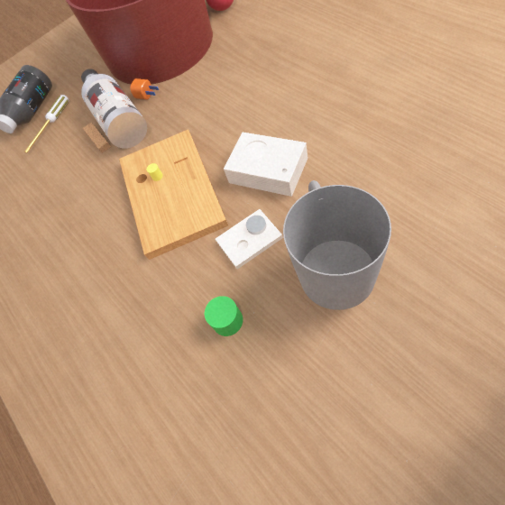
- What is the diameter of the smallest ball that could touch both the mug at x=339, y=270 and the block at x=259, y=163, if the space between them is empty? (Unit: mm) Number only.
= 49
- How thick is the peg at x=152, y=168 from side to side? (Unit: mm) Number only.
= 16
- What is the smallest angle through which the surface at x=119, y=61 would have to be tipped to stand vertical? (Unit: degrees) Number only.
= 2
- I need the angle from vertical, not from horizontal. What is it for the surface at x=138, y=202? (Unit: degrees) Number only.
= 90
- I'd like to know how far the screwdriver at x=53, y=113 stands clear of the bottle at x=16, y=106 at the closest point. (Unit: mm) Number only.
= 26
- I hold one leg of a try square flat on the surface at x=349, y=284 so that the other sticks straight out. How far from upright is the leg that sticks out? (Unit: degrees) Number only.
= 87
